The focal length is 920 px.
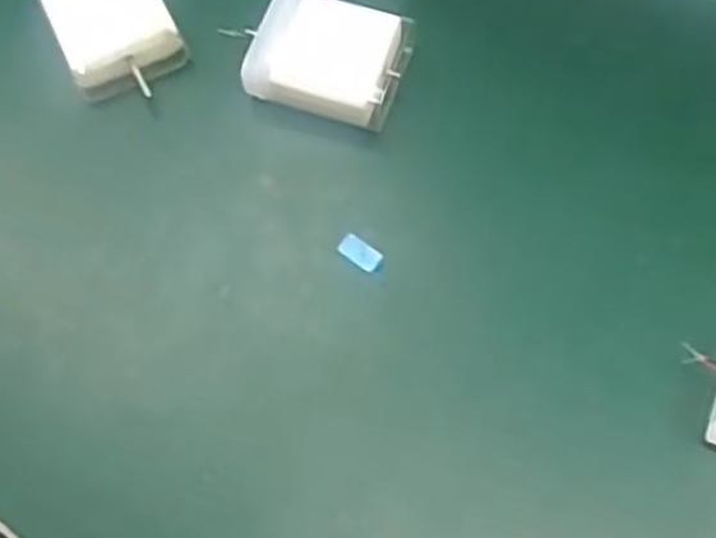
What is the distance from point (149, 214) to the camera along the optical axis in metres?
0.321

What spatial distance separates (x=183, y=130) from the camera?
33.4 centimetres

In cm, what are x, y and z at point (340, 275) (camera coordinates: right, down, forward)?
(-0.6, 0.2, 30.6)

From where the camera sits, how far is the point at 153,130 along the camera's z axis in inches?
13.19

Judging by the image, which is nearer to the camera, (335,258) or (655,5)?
(335,258)

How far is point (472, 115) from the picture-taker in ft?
1.066

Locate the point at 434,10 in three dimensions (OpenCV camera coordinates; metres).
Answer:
(0.028, -0.095, 0.342)

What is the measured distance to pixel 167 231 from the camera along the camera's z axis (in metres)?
0.317

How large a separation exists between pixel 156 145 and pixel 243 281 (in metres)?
0.065

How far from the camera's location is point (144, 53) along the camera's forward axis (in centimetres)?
33.5

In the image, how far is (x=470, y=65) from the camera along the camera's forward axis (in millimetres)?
332

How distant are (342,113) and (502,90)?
0.190ft

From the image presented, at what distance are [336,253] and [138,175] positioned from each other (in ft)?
0.256

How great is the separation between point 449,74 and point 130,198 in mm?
121

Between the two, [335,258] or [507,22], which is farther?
[507,22]

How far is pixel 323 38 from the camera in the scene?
32.2cm

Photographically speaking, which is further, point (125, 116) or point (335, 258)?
point (125, 116)

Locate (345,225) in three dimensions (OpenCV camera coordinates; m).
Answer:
(-0.004, -0.015, 0.311)

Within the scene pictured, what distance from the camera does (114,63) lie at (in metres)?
0.333

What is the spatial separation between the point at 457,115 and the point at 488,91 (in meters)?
0.015
